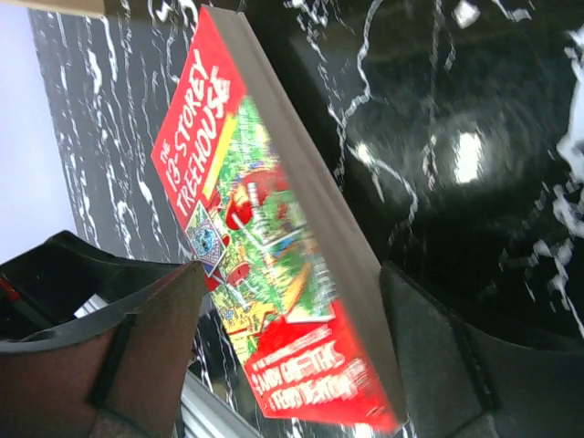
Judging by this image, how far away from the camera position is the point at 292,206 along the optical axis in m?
0.141

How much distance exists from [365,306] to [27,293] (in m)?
0.204

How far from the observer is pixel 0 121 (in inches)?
21.73

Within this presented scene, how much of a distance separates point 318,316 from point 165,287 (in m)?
0.062

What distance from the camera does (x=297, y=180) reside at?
0.471 feet

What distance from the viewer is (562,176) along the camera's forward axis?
101 millimetres

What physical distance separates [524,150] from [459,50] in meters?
0.037

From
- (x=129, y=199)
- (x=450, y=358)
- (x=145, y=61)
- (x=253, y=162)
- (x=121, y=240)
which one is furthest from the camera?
(x=121, y=240)

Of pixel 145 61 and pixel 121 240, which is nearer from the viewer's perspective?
pixel 145 61

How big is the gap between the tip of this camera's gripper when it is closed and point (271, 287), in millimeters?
18

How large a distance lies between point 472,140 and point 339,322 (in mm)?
80

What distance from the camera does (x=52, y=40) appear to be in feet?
1.436

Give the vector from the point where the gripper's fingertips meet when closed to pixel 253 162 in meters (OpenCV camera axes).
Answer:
(-0.016, -0.045, 0.003)

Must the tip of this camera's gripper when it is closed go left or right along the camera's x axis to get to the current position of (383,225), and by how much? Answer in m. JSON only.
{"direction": "right", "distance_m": 0.038}

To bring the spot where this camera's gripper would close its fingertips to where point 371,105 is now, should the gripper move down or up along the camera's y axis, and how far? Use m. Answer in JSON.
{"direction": "up", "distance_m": 0.065}

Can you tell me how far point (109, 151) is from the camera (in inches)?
14.85

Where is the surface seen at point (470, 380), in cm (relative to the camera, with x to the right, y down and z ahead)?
(3.6, 3.2, 7.3)

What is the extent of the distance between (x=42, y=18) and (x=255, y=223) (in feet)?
1.606

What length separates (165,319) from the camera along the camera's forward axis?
104 mm

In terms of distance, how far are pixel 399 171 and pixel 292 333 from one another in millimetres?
83

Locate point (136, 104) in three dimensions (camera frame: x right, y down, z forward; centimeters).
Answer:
(-13.5, -10.0, 30.0)

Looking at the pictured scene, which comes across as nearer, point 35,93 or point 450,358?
point 450,358

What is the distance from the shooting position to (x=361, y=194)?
0.153 m

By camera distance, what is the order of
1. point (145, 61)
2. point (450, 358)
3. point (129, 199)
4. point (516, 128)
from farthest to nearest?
point (129, 199) > point (145, 61) > point (516, 128) > point (450, 358)

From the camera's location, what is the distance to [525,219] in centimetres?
11.0

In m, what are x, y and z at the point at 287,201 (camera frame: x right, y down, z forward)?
(-0.003, -0.009, 0.142)
